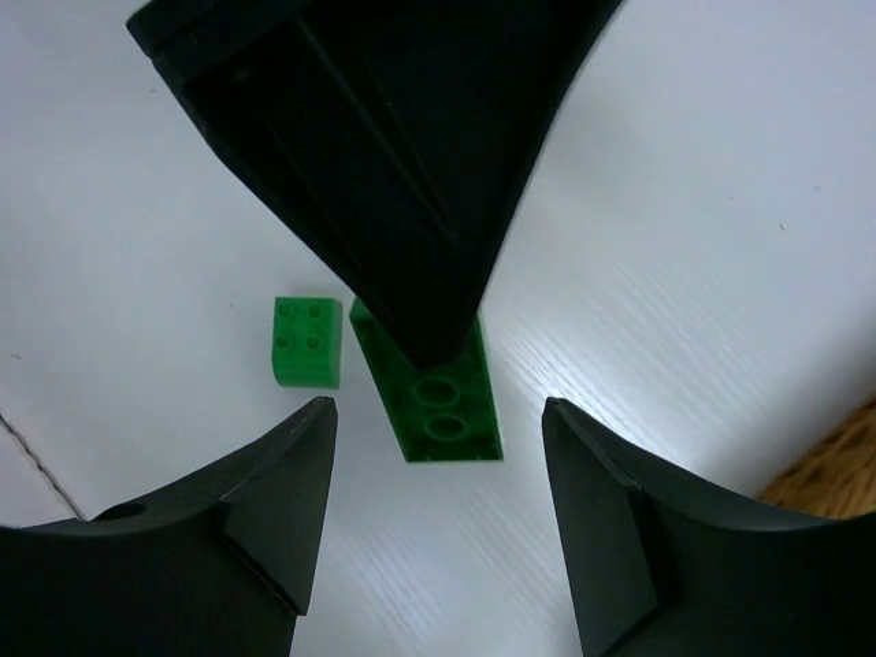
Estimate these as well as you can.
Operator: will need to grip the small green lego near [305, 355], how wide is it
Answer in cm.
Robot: 3.4cm
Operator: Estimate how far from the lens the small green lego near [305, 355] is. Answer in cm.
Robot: 27.5cm
